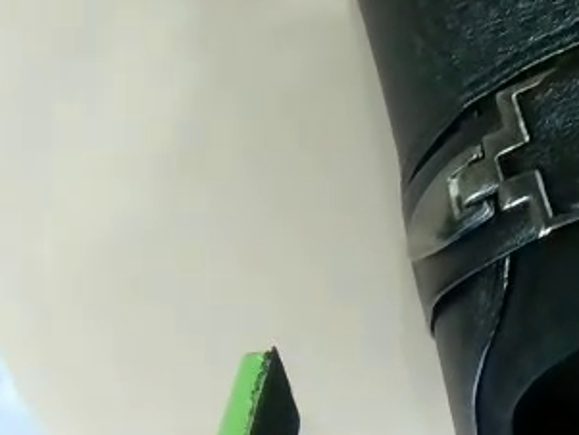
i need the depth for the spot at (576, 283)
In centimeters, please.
9.2 cm
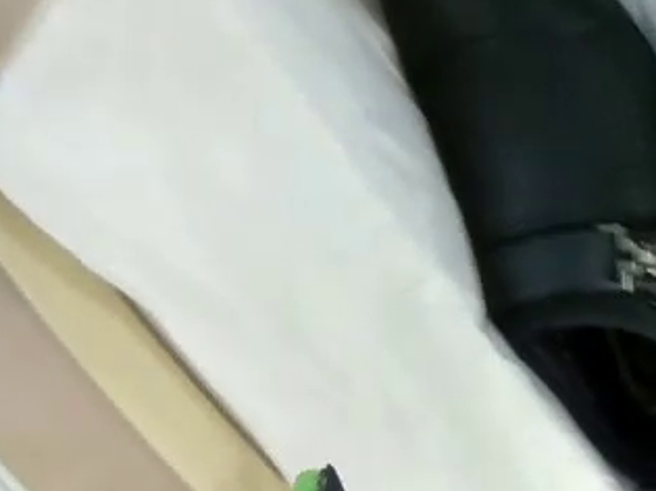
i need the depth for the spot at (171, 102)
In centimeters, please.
27.7 cm
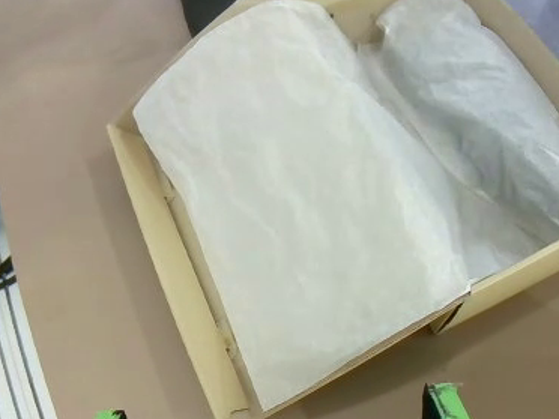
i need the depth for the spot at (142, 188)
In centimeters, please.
52.5 cm
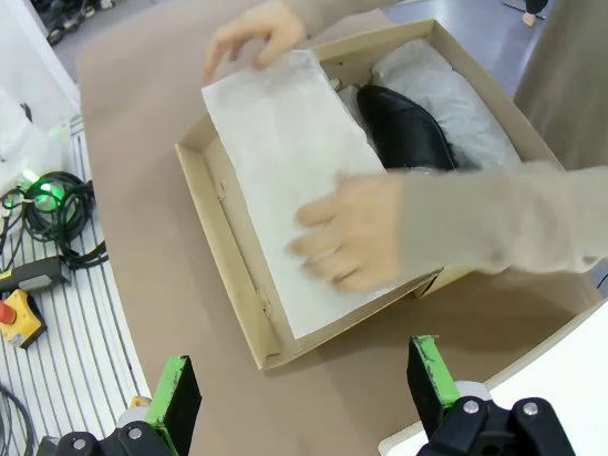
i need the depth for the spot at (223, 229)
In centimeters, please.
51.2 cm
